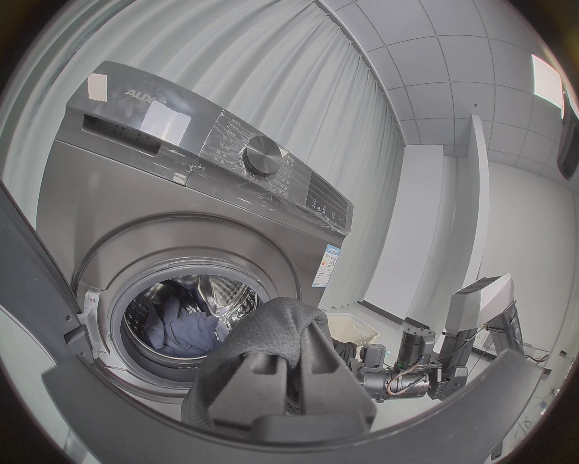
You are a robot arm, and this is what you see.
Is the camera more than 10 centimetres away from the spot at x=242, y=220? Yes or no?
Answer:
Yes
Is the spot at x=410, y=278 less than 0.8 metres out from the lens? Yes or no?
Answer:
No
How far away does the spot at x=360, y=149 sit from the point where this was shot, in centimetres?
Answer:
133.0 centimetres
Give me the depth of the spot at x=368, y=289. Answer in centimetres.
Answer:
220.7 centimetres
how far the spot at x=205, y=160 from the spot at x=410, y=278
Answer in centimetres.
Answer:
262.4 centimetres
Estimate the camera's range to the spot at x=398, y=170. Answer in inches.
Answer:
86.9 inches
